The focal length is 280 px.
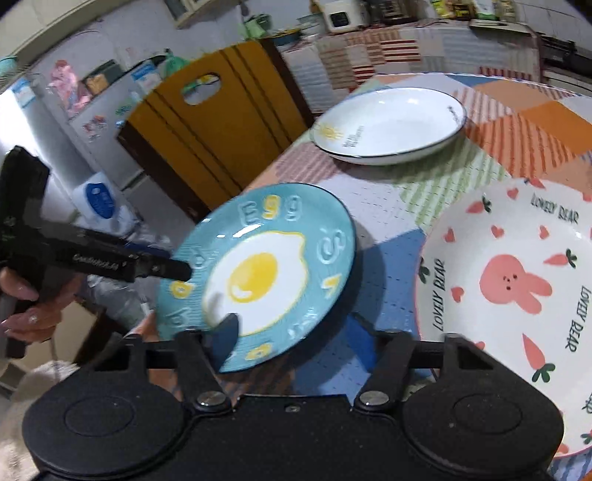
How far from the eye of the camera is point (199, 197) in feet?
1.676

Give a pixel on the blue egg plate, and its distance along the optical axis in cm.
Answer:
[259, 274], 25.5 cm

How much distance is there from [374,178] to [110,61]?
7.275 ft

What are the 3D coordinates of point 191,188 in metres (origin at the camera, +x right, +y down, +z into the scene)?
(-0.195, -0.130, 0.495)

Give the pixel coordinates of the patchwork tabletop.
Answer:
(518, 148)

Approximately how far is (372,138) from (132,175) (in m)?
1.116

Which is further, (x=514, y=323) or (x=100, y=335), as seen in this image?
(x=100, y=335)

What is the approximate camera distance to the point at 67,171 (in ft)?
3.631

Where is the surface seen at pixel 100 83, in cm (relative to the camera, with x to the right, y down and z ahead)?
(-83.6, -75.3, 80.1)

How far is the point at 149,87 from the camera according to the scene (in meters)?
0.913

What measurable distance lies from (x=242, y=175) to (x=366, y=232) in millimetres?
408

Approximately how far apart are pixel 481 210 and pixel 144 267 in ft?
0.887

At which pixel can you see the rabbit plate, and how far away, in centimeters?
(511,281), 14.5 centimeters

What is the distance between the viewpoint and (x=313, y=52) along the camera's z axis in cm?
119.9

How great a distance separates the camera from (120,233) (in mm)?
1316

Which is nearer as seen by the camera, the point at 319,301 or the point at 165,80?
the point at 319,301

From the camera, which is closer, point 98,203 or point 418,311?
point 418,311

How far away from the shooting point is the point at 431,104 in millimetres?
308

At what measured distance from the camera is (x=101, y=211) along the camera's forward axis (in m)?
1.213

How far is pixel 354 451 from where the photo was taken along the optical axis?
0.138 feet
